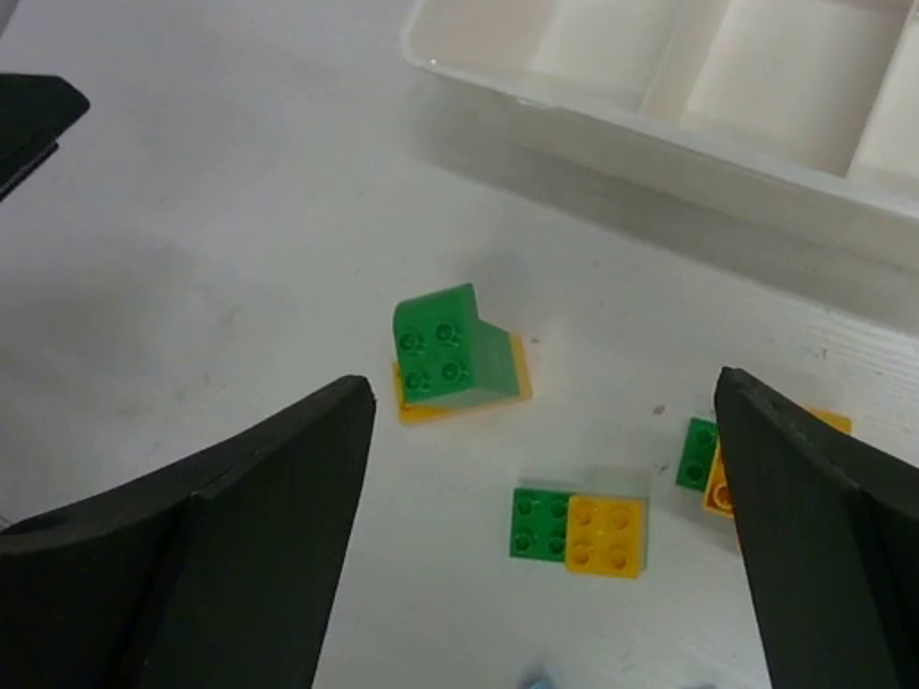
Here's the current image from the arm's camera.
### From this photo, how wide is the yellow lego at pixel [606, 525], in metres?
Best guess: 0.032 m.

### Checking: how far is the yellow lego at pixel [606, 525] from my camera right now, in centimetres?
30.1 cm from the camera.

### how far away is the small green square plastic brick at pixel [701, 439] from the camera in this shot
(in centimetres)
Roughly 31.7 cm.

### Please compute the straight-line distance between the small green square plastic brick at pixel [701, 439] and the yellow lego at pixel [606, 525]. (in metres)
Somewhere around 0.057 m.

